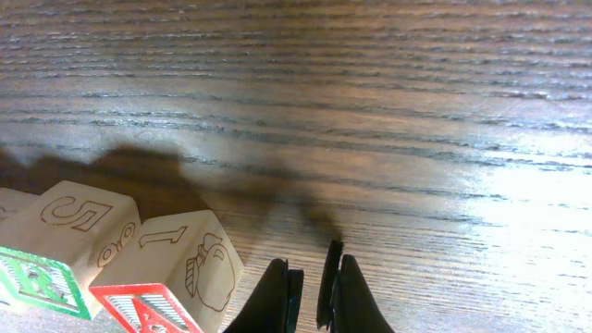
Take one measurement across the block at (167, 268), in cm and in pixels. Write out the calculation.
Real span ~ 3.9 cm
Edges: (132, 238), (223, 316)
Span in the image = sqrt((223 - 132)**2 + (316 - 238)**2) = 120 px
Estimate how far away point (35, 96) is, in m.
0.094
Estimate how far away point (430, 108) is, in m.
0.072
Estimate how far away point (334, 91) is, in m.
0.074
